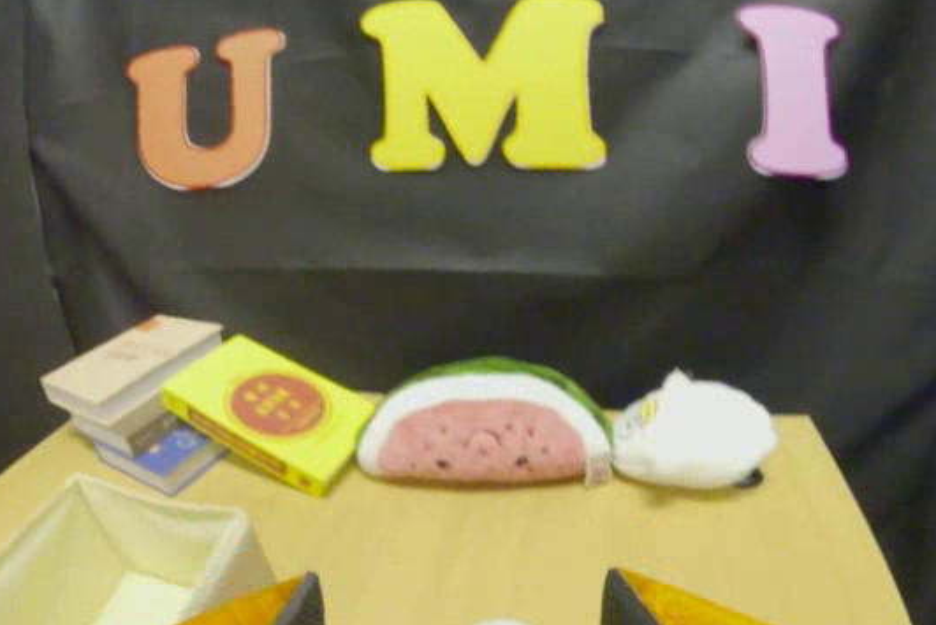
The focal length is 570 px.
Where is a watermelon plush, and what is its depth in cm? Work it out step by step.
Location: (486, 419)
Opposite edges: (370, 419), (606, 422)
Size in the image = √((606 - 370)² + (422 - 419)²) = 236 px
Physical size ≈ 27.6 cm
Distance from the camera = focal length · physical size / size in the image = 570 · 27.6 / 236 = 66.7 cm
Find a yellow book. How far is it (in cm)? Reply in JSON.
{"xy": [275, 411], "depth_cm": 68.3}
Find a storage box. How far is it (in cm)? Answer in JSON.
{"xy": [118, 560], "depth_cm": 43.7}
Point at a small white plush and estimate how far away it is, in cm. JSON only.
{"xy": [697, 437], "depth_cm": 59.0}
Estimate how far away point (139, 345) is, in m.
0.766
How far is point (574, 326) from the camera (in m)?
0.877
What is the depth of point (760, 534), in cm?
52.1
